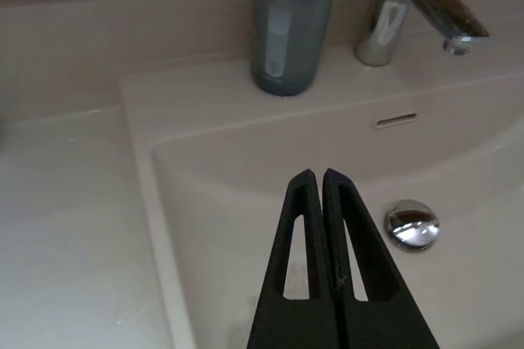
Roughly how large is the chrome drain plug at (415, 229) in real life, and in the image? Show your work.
True size ≈ 6.7 cm
Endpoints: (391, 208), (432, 244)
Size in pixels = √((432 - 391)² + (244 - 208)²) = 55 px
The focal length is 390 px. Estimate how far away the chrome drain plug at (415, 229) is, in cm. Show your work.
Distance = focal length · true size / size in pixels = 390 · 6.7 / 55 = 47.5 cm
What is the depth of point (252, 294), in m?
0.396
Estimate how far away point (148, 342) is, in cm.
33.0
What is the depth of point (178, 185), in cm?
41.3
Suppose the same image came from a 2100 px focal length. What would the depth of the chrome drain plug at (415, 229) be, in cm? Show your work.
Distance = focal length · true size / size in pixels = 2100 · 6.7 / 55 = 255.8 cm
